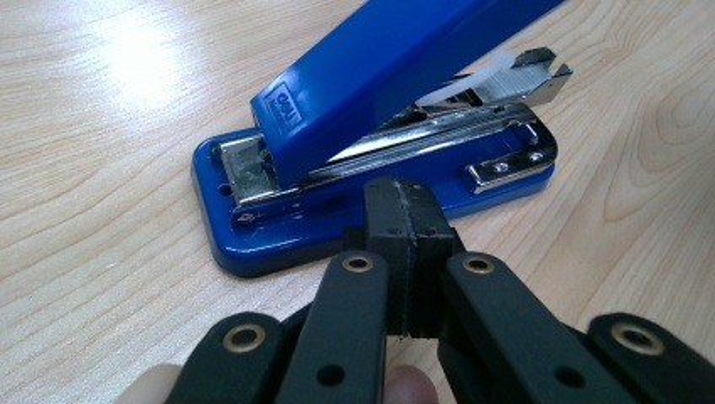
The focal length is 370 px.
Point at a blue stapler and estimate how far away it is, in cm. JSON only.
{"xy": [346, 130], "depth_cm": 9.2}
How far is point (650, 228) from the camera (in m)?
0.148
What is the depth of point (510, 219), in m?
0.139
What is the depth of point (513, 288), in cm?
6.4
